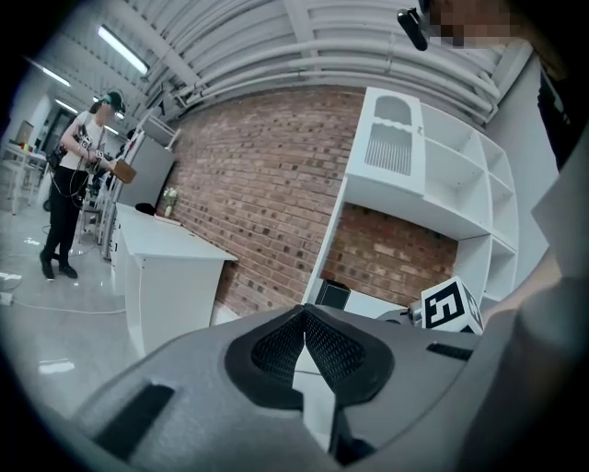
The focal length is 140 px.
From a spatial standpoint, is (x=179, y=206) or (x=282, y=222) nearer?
(x=282, y=222)

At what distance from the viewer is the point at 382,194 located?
490mm

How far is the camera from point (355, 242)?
28.09 inches

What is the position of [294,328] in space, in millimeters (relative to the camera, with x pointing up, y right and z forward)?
(-67, -3, 90)

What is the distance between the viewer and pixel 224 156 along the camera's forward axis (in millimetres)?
1080

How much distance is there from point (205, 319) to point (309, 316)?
987 mm

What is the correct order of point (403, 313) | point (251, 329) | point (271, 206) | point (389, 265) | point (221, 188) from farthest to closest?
point (221, 188) → point (271, 206) → point (389, 265) → point (403, 313) → point (251, 329)

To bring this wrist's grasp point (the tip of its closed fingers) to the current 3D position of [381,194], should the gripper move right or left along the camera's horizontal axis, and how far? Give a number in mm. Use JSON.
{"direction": "right", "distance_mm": 322}

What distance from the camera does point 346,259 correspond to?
71.4cm

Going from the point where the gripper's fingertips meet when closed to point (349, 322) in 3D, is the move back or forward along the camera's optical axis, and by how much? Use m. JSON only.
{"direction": "back", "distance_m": 0.031}

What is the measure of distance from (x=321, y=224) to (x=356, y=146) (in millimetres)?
433

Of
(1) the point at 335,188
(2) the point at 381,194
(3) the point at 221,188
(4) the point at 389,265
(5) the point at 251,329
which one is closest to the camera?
(5) the point at 251,329

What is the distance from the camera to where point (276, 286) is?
78.6 cm

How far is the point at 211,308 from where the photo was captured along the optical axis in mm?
746

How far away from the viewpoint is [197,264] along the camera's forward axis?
0.586 meters

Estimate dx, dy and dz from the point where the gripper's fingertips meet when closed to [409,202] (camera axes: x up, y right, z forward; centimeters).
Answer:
(18.2, 42.3, 34.0)

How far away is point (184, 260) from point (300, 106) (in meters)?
1.424

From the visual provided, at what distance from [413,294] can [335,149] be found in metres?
0.986

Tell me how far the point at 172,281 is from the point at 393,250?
1079 mm

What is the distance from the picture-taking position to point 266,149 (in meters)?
0.961

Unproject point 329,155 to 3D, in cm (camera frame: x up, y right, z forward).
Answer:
(52.3, 19.7, 82.6)

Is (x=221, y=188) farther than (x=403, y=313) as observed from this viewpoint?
Yes

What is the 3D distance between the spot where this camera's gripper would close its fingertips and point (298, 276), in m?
0.678

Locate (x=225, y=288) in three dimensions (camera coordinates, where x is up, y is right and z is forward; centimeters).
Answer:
(-36.4, -50.4, 86.9)

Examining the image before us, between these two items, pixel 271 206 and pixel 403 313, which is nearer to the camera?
pixel 403 313

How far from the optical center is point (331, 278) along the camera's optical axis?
0.718 metres

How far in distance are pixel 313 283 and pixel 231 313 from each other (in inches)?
28.93
